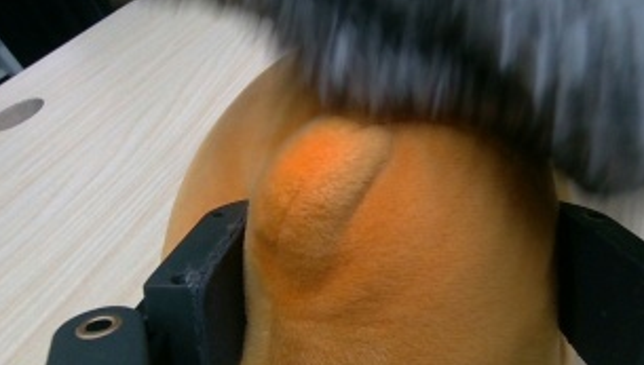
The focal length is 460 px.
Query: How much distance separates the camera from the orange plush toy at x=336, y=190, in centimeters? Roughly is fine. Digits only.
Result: 7
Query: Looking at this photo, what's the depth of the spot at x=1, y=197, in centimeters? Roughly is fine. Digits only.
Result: 32
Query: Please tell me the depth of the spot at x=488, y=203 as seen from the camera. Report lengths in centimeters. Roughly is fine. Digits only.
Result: 7
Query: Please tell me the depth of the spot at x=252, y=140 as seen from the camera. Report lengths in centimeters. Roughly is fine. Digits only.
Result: 9
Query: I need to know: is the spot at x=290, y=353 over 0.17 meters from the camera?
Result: no
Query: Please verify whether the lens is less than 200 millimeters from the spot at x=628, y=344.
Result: yes
